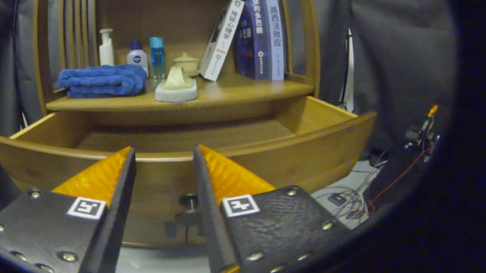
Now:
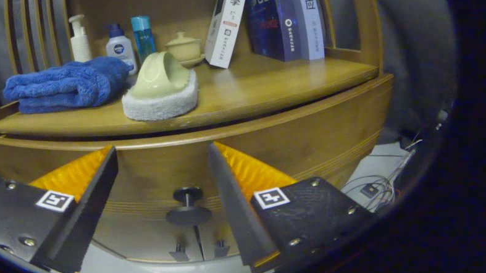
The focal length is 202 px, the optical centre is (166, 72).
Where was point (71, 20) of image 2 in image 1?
[102, 32]
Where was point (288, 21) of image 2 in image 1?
[260, 53]
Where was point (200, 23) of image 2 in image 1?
[199, 46]
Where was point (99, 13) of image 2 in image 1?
[121, 28]
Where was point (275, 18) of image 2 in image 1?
[252, 50]
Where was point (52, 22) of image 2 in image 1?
[86, 30]
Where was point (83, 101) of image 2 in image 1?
[124, 91]
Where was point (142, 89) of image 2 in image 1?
[168, 85]
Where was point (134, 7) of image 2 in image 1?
[151, 27]
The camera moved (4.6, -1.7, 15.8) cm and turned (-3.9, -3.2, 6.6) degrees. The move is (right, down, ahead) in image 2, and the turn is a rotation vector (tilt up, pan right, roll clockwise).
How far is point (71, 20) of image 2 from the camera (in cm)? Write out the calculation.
Same point in image 1: (102, 32)
Lens distortion: too large to triangulate
Depth ~ 42.8 cm
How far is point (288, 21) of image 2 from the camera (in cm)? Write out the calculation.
Same point in image 1: (260, 53)
Lens distortion: too large to triangulate
Depth ~ 27.8 cm
